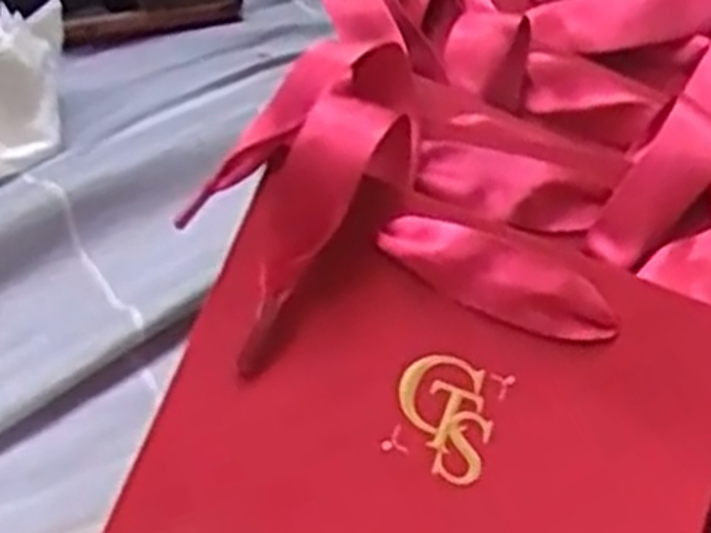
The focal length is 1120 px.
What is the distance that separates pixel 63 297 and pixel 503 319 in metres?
0.141

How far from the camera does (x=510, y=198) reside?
322mm

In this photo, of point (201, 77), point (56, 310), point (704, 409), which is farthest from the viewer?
point (201, 77)

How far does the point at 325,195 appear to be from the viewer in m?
0.296

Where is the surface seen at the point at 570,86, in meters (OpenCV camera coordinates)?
(0.071, -0.059, 0.367)

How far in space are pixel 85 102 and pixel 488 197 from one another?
0.174 meters

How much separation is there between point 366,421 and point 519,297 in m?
0.052

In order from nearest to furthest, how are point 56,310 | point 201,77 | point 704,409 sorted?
point 704,409 → point 56,310 → point 201,77

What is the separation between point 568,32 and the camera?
37.2 centimetres

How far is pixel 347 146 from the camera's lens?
294 millimetres

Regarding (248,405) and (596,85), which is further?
(596,85)

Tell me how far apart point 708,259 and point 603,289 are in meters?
0.037

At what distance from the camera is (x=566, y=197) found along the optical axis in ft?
1.054

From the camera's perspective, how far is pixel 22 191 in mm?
367

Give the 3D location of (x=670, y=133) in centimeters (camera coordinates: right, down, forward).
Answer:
(8.8, -3.7, 31.5)

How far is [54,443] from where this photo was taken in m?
0.319

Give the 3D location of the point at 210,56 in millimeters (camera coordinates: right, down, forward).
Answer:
(-59, -85, 450)

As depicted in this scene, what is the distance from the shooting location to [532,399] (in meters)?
0.299

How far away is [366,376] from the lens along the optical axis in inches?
11.87

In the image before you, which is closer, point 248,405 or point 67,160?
point 248,405

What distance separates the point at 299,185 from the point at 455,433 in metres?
0.077

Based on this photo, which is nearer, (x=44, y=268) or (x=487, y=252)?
(x=487, y=252)

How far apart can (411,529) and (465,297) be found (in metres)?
0.062
